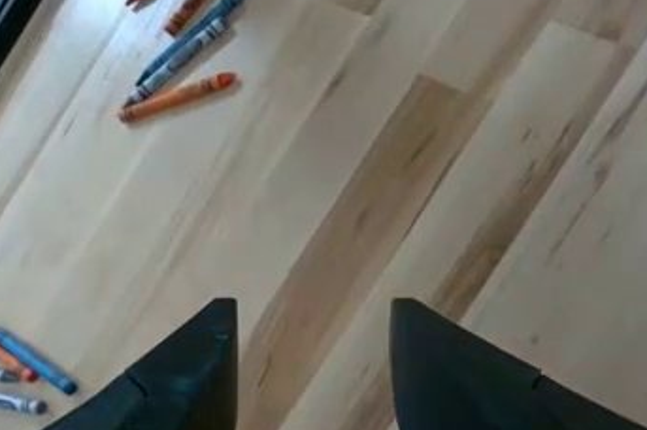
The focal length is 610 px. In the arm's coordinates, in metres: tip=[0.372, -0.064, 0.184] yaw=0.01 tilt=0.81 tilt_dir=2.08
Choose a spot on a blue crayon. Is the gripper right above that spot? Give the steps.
Blue crayon: pixel (19, 349)
Going straight down, the gripper lands at: (482, 393)
Gap right in the image ≈ -0.286 m
Gap up in the image ≈ 0.036 m
Image right, in the arm's axes = (cos(yaw), sin(yaw)) = (cos(0.01), sin(0.01)) = (1.000, 0.010)
Image up, in the arm's axes = (-sin(yaw), cos(yaw)) = (-0.010, 1.000)
Move = gap right × image right + gap up × image up = -0.286 × (1.000, 0.010) + 0.036 × (-0.010, 1.000) = (-0.286, 0.033) m
New position = tip + move = (0.372, -0.064) + (-0.286, 0.033) = (0.086, -0.031) m
Distance to move = √((-0.286)² + 0.033²) = 0.288 m
Lined up (within 0.02 m)? 0.288 ≥ 0.02, so no
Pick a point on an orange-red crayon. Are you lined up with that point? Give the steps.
Orange-red crayon: pixel (204, 87)
Going straight down, the gripper lands at: (482, 393)
Gap right in the image ≈ -0.144 m
Gap up in the image ≈ 0.189 m
Image right, in the arm's axes = (cos(yaw), sin(yaw)) = (cos(0.01), sin(0.01)) = (1.000, 0.010)
Image up, in the arm's axes = (-sin(yaw), cos(yaw)) = (-0.010, 1.000)
Move = gap right × image right + gap up × image up = -0.144 × (1.000, 0.010) + 0.189 × (-0.010, 1.000) = (-0.146, 0.188) m
New position = tip + move = (0.372, -0.064) + (-0.146, 0.188) = (0.226, 0.124) m
Distance to move = √((-0.146)² + 0.188²) = 0.238 m
Lined up (within 0.02 m)? 0.238 ≥ 0.02, so no
